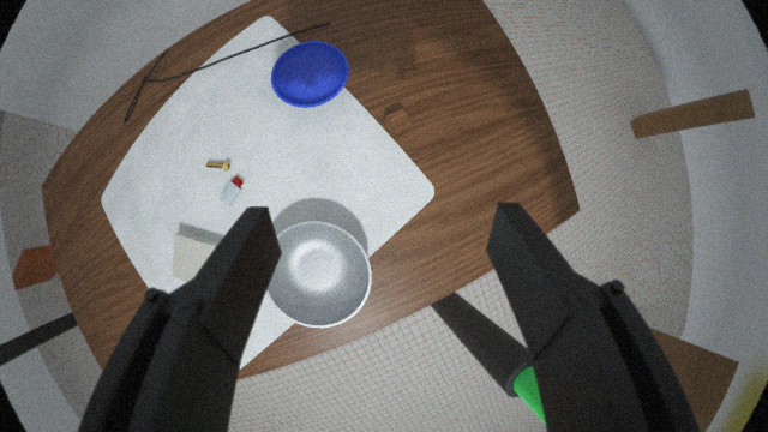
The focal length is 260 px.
Measured sideways from the fingers, the position of the block at 397,121 is 2.0 centimeters to the right.
Measured sideways from the fingers, the position of the plug at 232,191 is 18.9 centimeters to the left.
Measured sideways from the fingers, the position of the bowl at 310,73 is 9.5 centimeters to the left.
Measured sideways from the fingers, the position of the bolt at 219,165 is 21.0 centimeters to the left.
Measured sideways from the fingers, the position of the bowl at 319,275 is 7.9 centimeters to the left.
Measured sideways from the fingers, the position of the box at 190,255 is 25.2 centimeters to the left.
Laterally, the spot at pixel 274,185 lies away from the gripper tips by 13.5 centimeters to the left.
